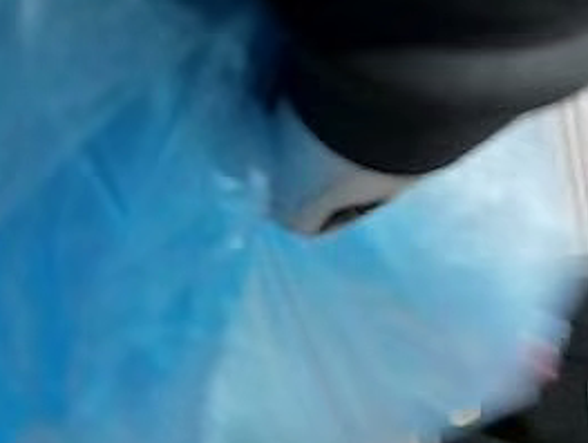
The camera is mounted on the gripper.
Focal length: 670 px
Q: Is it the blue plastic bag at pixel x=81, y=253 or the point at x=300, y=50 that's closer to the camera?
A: The point at x=300, y=50
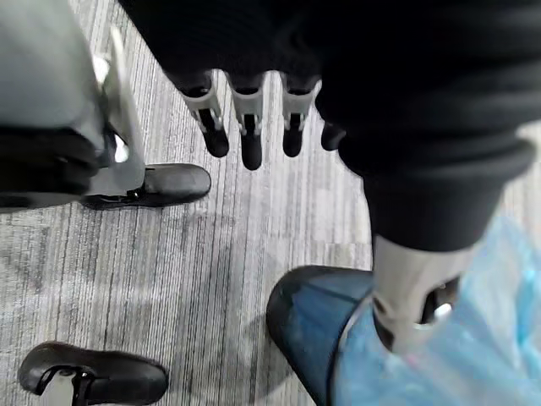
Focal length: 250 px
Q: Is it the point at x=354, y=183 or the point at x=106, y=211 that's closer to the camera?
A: The point at x=106, y=211
